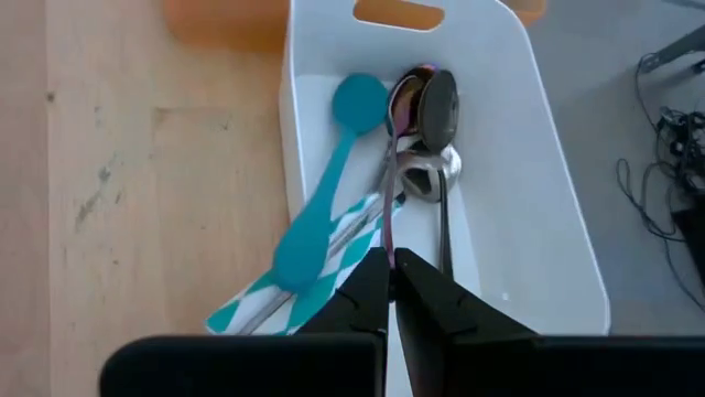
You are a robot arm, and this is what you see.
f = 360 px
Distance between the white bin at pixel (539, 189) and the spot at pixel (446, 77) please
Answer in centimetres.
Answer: 9.4 cm
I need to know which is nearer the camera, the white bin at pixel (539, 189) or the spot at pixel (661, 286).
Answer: the white bin at pixel (539, 189)
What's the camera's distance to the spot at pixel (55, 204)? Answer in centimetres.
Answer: 16.9 cm
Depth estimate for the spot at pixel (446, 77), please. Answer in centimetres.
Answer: 23.6 cm
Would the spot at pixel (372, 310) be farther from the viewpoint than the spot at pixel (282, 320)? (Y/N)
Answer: N
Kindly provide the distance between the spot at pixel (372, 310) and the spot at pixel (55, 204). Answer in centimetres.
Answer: 18.0 cm
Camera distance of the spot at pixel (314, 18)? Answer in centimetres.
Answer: 18.1 cm
